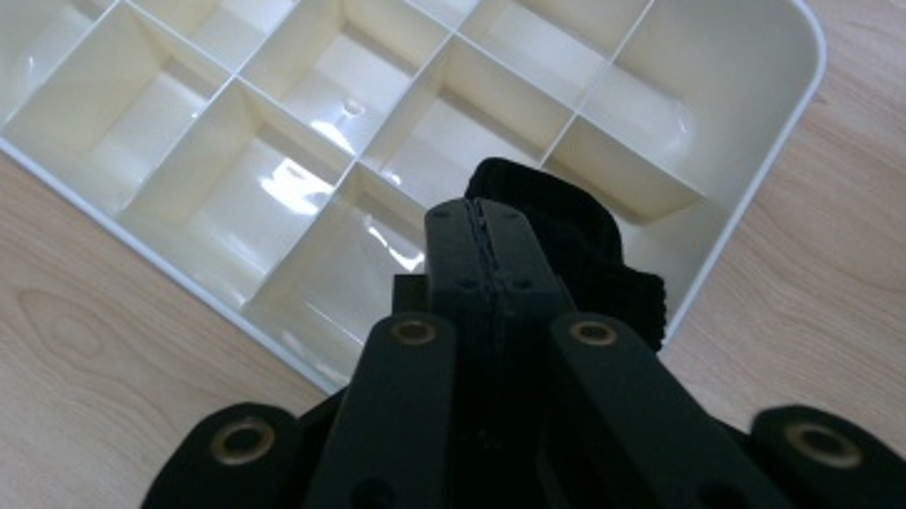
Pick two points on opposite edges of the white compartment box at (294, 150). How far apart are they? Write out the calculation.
Actual size: about 24.2 cm
Edge pixels: (6, 150), (777, 150)
Size in pixels = 777 - 6 = 771 px
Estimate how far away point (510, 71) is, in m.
0.21
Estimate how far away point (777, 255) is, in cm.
24.5
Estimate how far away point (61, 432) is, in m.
0.22
